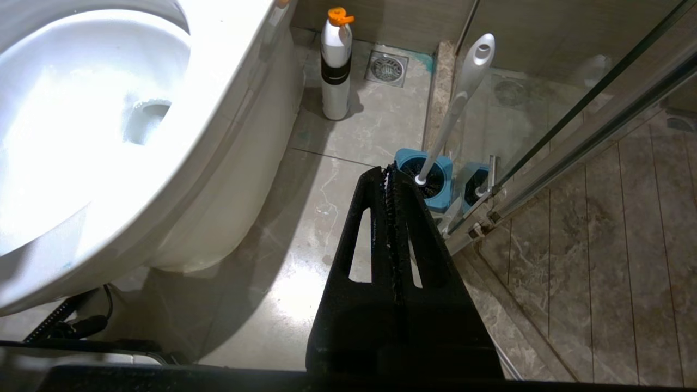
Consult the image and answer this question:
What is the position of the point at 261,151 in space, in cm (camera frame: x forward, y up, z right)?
(67.8, 8.9, -17.1)

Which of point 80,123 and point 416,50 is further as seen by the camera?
point 416,50

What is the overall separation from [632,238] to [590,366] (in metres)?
0.300

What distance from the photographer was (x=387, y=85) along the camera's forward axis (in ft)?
2.908

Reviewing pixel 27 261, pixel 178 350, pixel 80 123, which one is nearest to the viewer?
pixel 27 261

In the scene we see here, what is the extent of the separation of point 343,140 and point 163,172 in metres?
0.533

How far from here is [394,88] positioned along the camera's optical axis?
0.885 meters

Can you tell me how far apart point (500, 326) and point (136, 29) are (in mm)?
766

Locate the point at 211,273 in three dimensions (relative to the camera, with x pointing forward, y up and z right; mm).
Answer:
(692, -152, -274)

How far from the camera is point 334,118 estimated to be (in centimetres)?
83.7

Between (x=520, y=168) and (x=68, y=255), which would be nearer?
(x=68, y=255)

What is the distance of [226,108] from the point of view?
0.377m

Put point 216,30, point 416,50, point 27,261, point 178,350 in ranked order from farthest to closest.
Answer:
point 416,50 > point 178,350 > point 216,30 > point 27,261

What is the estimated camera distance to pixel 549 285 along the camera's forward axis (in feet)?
2.274

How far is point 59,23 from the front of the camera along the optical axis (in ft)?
1.539

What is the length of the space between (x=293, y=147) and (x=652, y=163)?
85.6 cm

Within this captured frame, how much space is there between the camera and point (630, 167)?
819 mm

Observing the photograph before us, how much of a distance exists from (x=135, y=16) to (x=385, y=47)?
0.614 metres

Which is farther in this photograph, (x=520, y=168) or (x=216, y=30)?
(x=216, y=30)

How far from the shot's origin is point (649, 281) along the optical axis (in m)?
0.722

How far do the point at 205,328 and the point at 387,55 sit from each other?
30.32 inches

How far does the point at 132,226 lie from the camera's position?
313 millimetres

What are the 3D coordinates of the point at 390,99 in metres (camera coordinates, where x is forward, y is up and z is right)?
(0.870, 0.241, 0.101)
